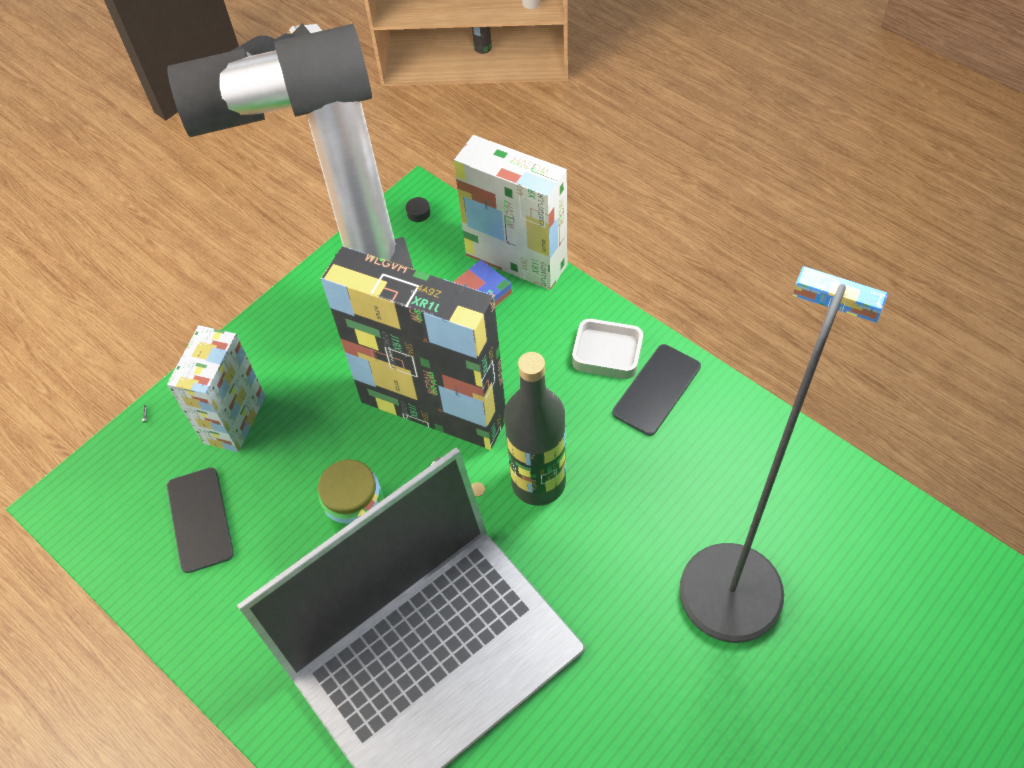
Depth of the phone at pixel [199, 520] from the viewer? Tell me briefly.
About 4.8 feet.
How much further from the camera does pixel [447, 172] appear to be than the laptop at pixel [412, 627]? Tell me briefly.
It's 5.1 feet deeper.
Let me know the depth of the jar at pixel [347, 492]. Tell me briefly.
It's roughly 4.5 feet from the lens.
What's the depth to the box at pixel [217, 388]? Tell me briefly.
4.7 feet.
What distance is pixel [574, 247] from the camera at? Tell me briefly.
I'd say 9.0 feet.
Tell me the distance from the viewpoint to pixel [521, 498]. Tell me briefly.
Maybe 4.8 feet.
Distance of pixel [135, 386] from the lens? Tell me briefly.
Estimated at 8.5 feet.
